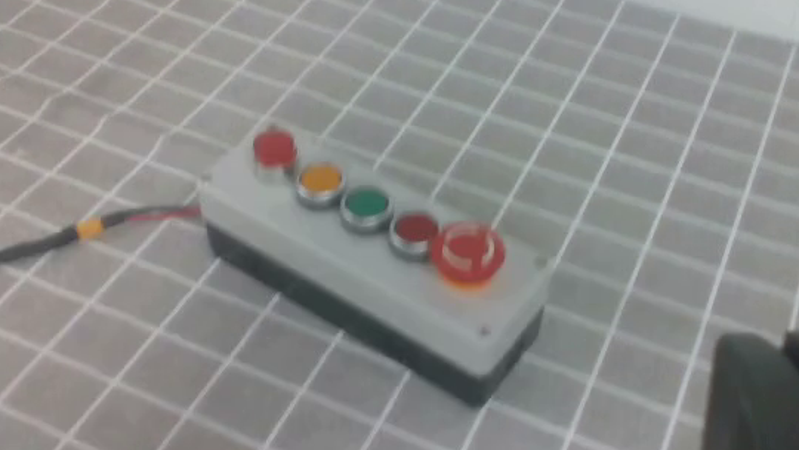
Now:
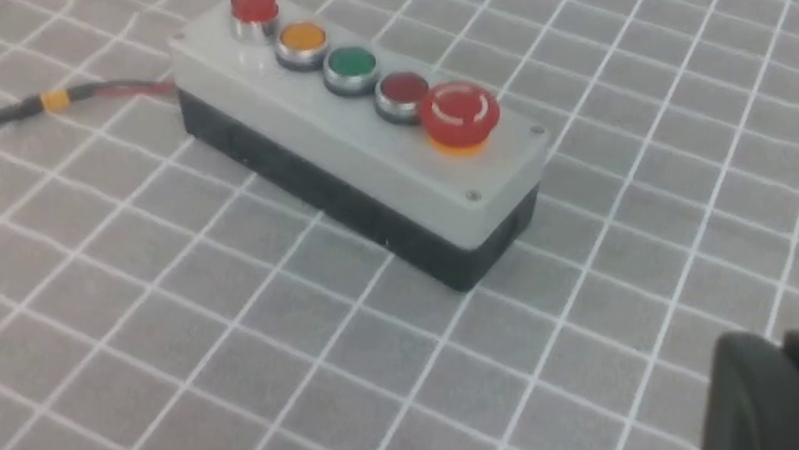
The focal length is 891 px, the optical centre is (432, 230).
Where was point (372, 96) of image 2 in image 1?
[386, 235]
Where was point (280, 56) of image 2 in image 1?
[300, 197]
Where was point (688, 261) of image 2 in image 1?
[688, 370]
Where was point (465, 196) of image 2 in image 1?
[476, 332]
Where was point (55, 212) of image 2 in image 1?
[95, 340]
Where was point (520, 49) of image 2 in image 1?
[523, 157]
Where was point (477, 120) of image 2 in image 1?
[484, 261]
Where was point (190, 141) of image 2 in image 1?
[216, 263]
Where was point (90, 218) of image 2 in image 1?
[128, 345]
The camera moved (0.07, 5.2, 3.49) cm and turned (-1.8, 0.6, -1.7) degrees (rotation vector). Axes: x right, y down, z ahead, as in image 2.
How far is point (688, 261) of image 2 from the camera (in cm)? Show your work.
Same point in image 1: (688, 370)
Lens distortion: small
With the camera's turn undone = (688, 370) rotated by (1.8, -0.6, 1.7) degrees = (673, 348)
Parallax in y = 348 − 261 = 87 px
Pixels from centre = 348 − 230 = 118 px
Depth = (focal length × move down − pixels from centre × move ahead) / parallax = (891 × 5.2 − 118 × 3.49) / 87 = (4633.2 − 411.82) / 87 = 4221.38 / 87 = 48.5 cm
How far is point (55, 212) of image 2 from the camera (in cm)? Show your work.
Same point in image 1: (95, 340)
Lens distortion: small
With the camera's turn undone = (95, 340) rotated by (1.8, -0.6, 1.7) degrees = (83, 302)
Parallax in y = 302 − 212 = 90 px
Pixels from centre = 302 − 230 = 72 px
Depth = (focal length × move down − pixels from centre × move ahead) / parallax = (891 × 5.2 − 72 × 3.49) / 90 = (4633.2 − 251.28) / 90 = 4381.92 / 90 = 48.7 cm
